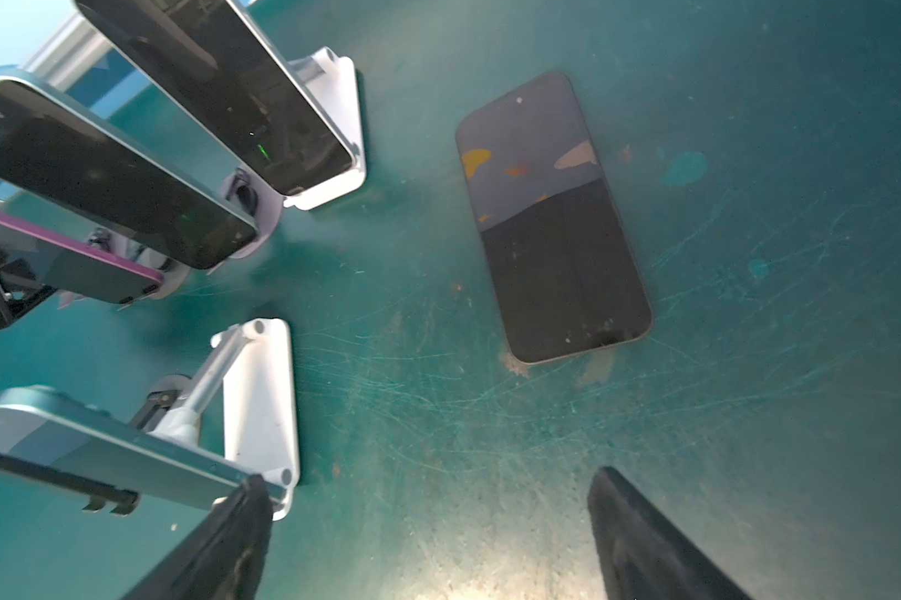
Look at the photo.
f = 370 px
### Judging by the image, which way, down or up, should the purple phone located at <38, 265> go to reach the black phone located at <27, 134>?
up

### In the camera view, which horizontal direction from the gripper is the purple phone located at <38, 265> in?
left

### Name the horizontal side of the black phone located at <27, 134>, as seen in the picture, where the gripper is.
right

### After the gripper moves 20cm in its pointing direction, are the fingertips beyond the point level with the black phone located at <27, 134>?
yes

